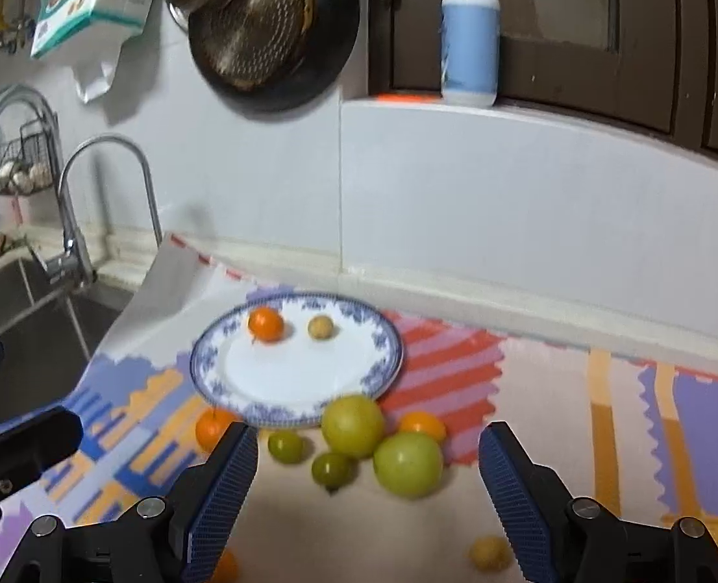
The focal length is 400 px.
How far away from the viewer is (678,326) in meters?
0.34

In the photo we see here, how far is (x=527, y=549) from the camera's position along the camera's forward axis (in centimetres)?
6.8

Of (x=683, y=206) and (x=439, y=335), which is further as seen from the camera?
(x=439, y=335)

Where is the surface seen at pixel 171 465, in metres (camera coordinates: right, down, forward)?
(-0.154, 0.138, 0.278)

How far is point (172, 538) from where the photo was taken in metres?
0.06

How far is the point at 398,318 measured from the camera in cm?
46.0

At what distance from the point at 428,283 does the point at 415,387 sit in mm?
134

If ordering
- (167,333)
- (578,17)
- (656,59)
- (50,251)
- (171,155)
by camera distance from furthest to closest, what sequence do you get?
(50,251)
(171,155)
(167,333)
(578,17)
(656,59)

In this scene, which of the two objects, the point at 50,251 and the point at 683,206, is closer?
the point at 683,206

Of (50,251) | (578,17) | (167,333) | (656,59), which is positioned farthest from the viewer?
(50,251)

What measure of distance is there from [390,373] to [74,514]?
0.31m

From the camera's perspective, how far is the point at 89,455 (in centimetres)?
27.3

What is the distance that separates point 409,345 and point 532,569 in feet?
1.19

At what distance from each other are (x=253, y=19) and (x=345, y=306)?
0.35 m

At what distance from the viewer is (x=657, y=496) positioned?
228mm

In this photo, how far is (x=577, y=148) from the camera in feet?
1.06

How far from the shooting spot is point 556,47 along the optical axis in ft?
1.11

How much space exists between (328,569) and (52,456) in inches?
7.36

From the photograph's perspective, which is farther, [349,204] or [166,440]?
[349,204]

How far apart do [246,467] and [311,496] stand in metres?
0.19

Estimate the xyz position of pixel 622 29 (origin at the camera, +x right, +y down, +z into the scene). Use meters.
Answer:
(0.280, -0.291, 0.292)

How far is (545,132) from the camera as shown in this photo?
1.084 ft

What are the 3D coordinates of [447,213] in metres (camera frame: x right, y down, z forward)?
(0.093, -0.083, 0.410)
